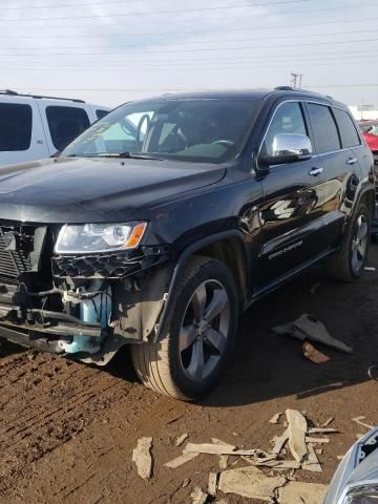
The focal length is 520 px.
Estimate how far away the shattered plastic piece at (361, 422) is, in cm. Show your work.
Endpoints: (352, 417), (372, 428)
True span ≈ 14.0 cm
Apparent span = sqrt((372 - 352)^2 + (428 - 417)^2) = 23 px
Depth = focal length * true span / apparent span = 520 * 14.0 / 23 = 316.5 cm
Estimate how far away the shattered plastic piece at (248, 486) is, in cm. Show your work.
Endpoints: (220, 473), (282, 486)
True span ≈ 31.6 cm
Apparent span = sqrt((282 - 220)^2 + (486 - 473)^2) = 63 px
Depth = focal length * true span / apparent span = 520 * 31.6 / 63 = 260.8 cm
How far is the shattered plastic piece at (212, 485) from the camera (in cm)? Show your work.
Endpoints: (214, 472), (211, 496)
True span ≈ 12.0 cm
Apparent span = sqrt((214 - 211)^2 + (496 - 472)^2) = 24 px
Depth = focal length * true span / apparent span = 520 * 12.0 / 24 = 260.0 cm
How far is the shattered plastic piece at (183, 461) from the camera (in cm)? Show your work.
Endpoints: (167, 467), (195, 452)
True span ≈ 17.3 cm
Apparent span = sqrt((195 - 167)^2 + (467 - 452)^2) = 32 px
Depth = focal length * true span / apparent span = 520 * 17.3 / 32 = 281.1 cm
